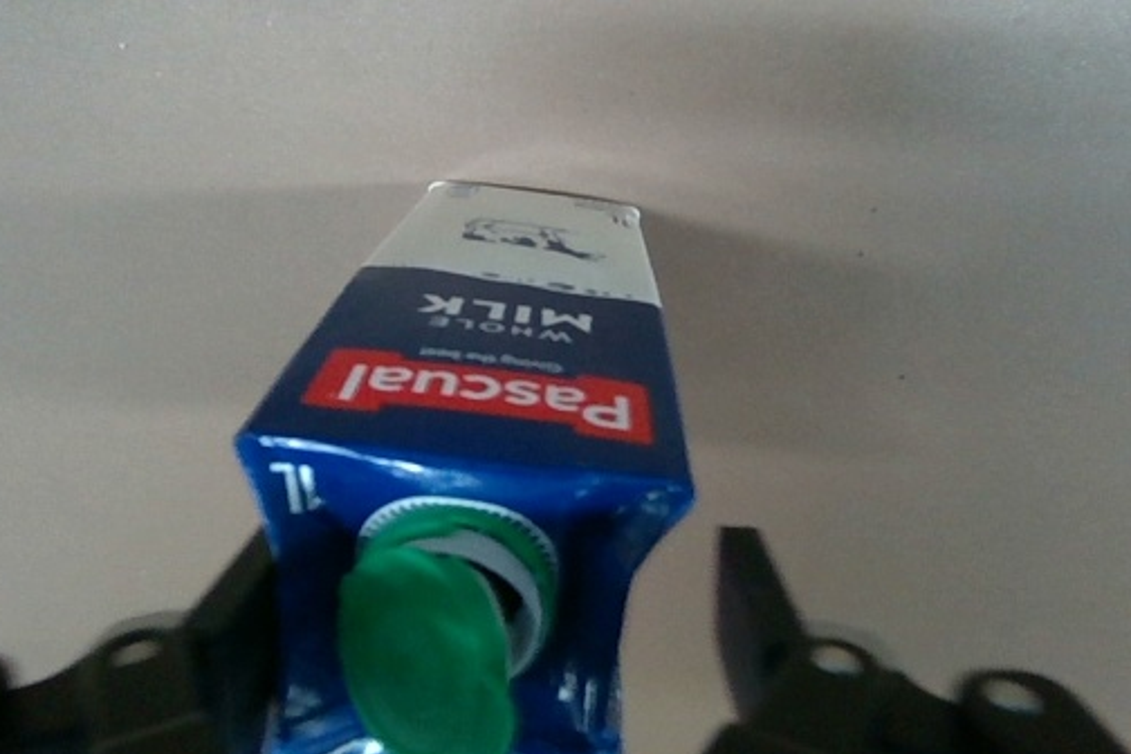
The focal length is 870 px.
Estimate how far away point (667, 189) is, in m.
0.311
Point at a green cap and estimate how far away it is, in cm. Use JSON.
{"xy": [427, 640], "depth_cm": 12.0}
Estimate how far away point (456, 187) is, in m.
0.303
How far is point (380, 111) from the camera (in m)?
0.305
